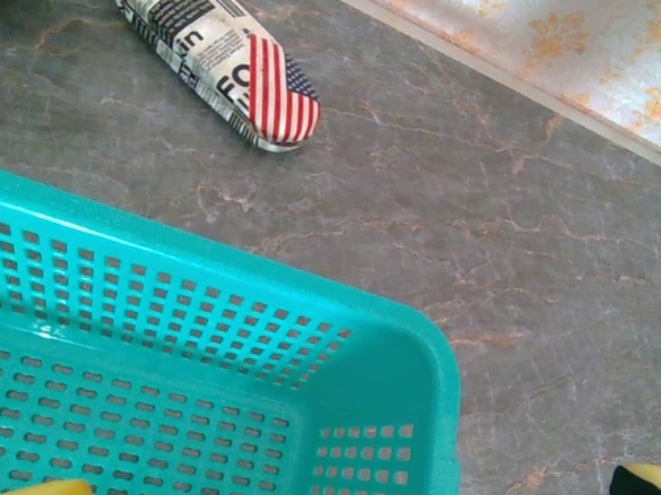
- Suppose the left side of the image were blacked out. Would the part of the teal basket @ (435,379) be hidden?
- no
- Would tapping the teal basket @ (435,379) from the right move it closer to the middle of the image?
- yes
